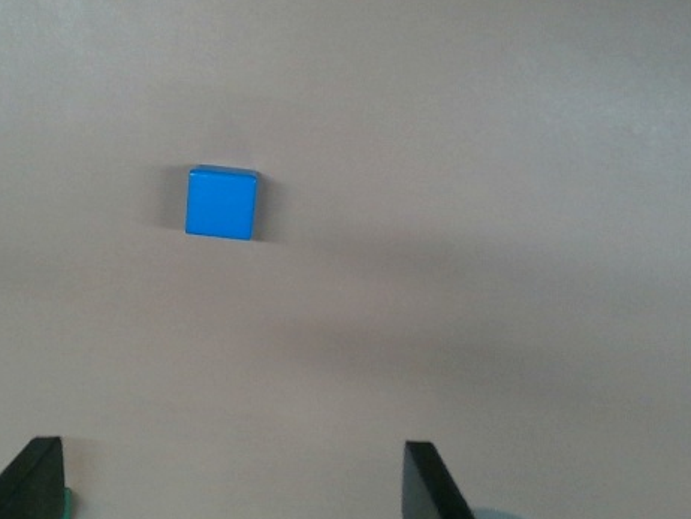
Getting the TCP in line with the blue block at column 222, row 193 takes 2.8cm left and 6.6cm up.
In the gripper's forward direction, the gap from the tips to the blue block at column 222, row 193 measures 28.0cm.
